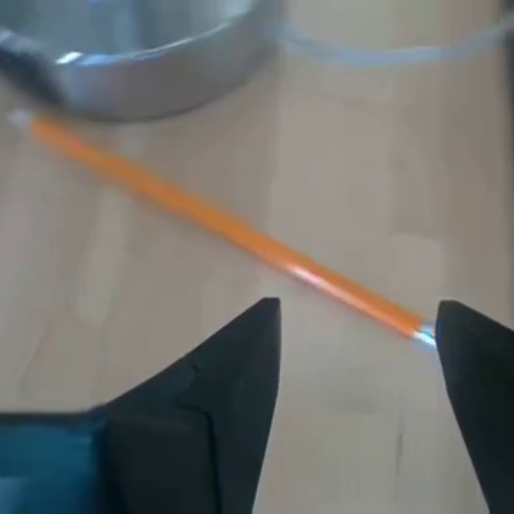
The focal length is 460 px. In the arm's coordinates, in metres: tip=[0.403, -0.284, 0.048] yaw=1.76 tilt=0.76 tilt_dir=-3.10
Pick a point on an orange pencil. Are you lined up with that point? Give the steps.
Orange pencil: pixel (224, 232)
Spot straight below the gripper: (327, 368)
Offset right in the picture ≈ -0.038 m
Offset up in the picture ≈ 0.047 m
Picture right, in the arm's axes = (cos(yaw), sin(yaw)) = (cos(1.76), sin(1.76)) = (-0.188, 0.982)
Picture up, in the arm's axes = (-sin(yaw), cos(yaw)) = (-0.982, -0.188)
Move = offset right × picture right + offset up × picture up = -0.038 × (-0.188, 0.982) + 0.047 × (-0.982, -0.188) = (-0.039, -0.046) m
Goal = tip + move = (0.403, -0.284) + (-0.039, -0.046) = (0.364, -0.330) m
Distance to move = √((-0.039)² + (-0.046)²) = 0.060 m
Lined up (within 0.02 m)? 0.060 ≥ 0.02, so no
